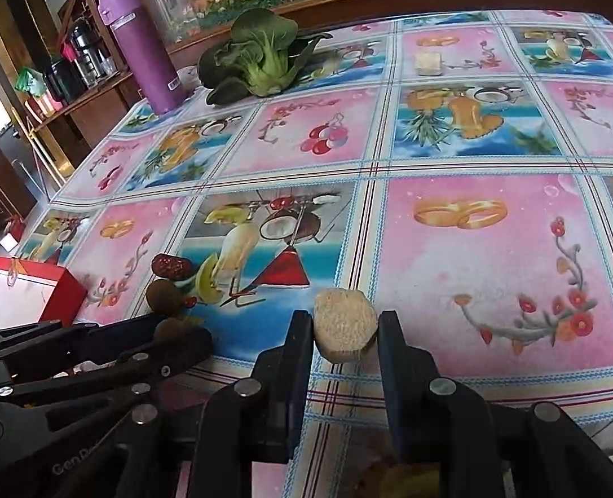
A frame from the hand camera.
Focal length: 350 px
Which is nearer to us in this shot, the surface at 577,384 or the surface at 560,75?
surface at 577,384

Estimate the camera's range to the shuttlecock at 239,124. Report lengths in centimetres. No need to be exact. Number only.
Shuttlecock not visible.

